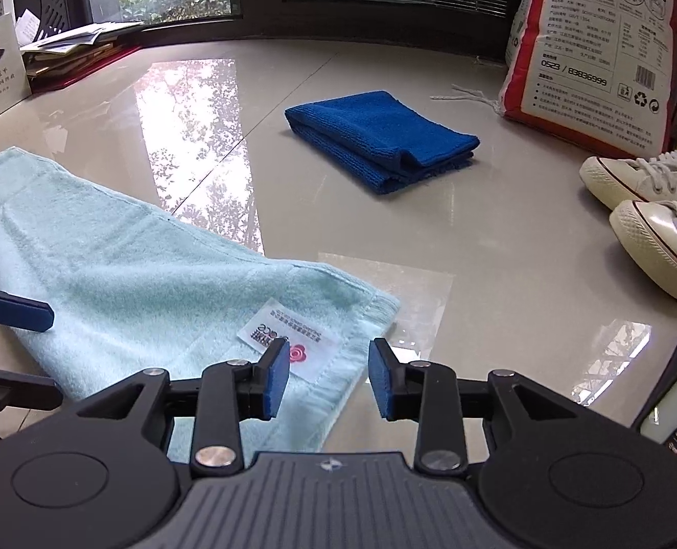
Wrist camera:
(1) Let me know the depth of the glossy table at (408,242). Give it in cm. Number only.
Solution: 26.2
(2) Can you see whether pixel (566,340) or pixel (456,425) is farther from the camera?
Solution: pixel (566,340)
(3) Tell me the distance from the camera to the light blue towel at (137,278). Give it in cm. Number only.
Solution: 21.2
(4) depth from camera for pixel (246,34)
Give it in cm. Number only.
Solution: 76.6
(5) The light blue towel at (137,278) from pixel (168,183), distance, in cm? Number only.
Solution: 13.6
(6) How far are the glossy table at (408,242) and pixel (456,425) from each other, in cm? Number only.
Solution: 20.2
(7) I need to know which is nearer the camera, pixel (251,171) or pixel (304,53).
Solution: pixel (251,171)
